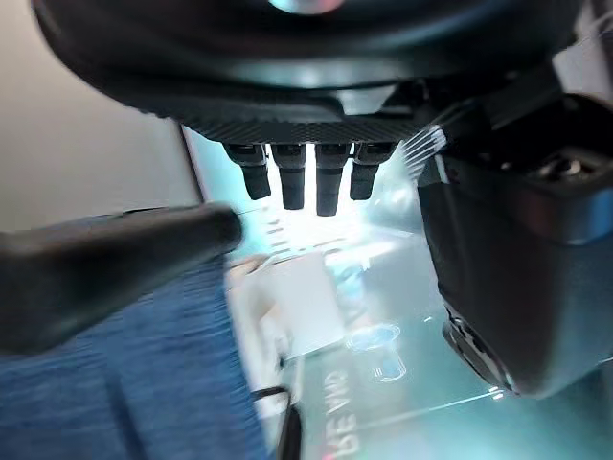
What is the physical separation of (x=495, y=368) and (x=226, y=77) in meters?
0.099

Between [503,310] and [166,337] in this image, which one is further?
[166,337]

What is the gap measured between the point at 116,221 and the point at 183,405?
19.9 cm

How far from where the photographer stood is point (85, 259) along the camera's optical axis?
66mm

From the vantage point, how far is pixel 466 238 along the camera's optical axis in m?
0.067

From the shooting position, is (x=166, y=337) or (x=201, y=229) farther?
(x=166, y=337)

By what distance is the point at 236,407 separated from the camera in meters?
0.228

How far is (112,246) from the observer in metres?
0.078

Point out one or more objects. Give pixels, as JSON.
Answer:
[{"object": "dark handle", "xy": [106, 264]}]

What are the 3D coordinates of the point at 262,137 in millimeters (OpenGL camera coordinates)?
(-15, 26, -74)

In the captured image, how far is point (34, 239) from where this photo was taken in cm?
6.3

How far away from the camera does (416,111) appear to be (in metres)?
0.061

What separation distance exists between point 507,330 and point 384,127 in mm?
58

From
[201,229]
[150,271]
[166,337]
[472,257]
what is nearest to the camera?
[472,257]

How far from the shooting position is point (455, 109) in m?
0.060

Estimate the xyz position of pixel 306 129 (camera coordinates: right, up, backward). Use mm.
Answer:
(-3, 26, -69)

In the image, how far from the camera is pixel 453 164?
0.212 ft
